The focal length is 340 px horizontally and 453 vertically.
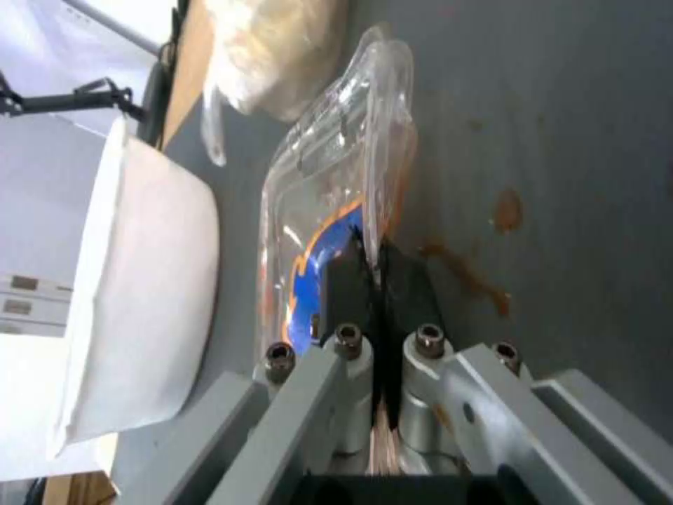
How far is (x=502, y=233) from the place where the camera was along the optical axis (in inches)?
4.60

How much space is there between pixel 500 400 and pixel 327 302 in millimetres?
53

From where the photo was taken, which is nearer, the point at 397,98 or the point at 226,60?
the point at 397,98

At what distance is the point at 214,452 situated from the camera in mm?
64

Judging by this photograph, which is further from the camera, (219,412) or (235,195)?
(235,195)

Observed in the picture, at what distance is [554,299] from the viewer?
4.02 inches

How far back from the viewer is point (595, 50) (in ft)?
0.34

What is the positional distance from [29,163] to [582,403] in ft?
4.18

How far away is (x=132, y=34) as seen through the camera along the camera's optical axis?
31.84 inches

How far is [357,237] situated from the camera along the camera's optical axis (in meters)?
0.13

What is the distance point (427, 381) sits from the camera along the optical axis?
8.6 centimetres

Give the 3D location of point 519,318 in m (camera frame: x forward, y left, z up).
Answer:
(0.109, -0.058, -0.015)

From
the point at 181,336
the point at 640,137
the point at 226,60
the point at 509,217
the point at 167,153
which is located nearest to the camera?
the point at 640,137

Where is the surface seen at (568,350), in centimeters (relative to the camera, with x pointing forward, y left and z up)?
(9.7, -6.6, -2.1)

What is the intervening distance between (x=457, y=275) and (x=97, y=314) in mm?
223

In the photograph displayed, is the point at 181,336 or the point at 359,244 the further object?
the point at 181,336

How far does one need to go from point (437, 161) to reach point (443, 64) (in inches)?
1.33

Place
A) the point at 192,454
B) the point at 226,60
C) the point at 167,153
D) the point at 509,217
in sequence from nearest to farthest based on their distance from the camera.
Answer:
the point at 192,454
the point at 509,217
the point at 226,60
the point at 167,153

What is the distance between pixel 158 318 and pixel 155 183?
8.5cm

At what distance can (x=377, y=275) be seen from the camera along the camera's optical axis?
0.397 ft

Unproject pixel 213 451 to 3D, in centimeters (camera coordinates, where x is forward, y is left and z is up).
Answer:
(6.4, 2.3, -2.8)

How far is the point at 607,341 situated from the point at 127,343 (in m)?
0.27

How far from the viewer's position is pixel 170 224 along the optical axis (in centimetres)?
27.1
